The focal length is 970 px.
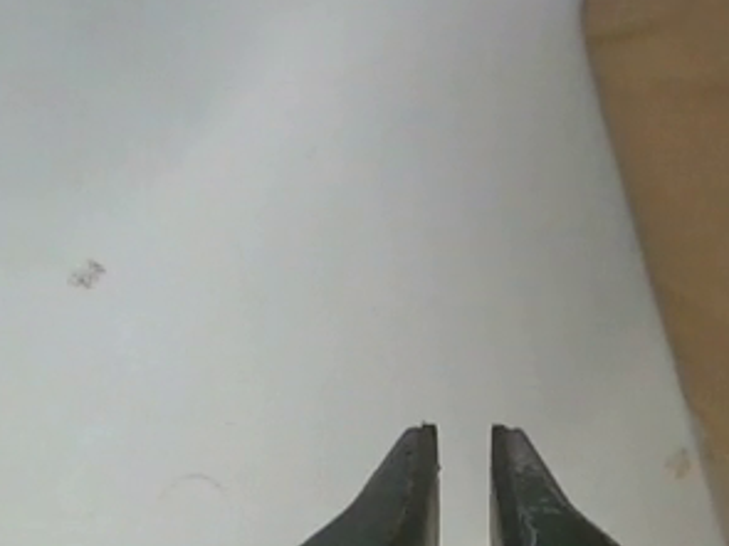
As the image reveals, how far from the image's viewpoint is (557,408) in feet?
0.949

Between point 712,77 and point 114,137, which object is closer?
point 712,77

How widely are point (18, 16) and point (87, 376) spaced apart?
93mm

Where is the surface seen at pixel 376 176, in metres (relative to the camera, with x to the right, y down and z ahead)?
(0.004, -0.027, 0.272)

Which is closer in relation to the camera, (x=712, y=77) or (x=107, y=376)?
(x=712, y=77)

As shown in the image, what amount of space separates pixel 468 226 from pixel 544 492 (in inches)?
6.80

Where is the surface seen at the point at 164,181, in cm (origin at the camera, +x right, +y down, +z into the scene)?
(-5.2, -2.4, 26.2)

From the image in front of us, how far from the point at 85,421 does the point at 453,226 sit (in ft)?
0.372

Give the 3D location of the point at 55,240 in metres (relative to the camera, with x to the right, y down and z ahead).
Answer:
(-0.078, -0.008, 0.258)

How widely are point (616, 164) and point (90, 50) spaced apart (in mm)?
150

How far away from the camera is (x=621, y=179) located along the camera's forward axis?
28.6 centimetres

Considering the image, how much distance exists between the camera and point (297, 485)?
27.6cm

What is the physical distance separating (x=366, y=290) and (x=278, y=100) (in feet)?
0.188

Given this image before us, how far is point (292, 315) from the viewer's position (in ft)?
0.891

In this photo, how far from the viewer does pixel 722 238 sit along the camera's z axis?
21.6cm

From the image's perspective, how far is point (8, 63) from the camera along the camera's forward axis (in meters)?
0.253

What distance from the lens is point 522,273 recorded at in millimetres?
283

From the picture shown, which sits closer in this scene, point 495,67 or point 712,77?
point 712,77

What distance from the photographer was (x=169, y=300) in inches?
10.43

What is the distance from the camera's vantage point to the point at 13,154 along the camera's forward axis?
25.5 cm

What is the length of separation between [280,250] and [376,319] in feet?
0.110
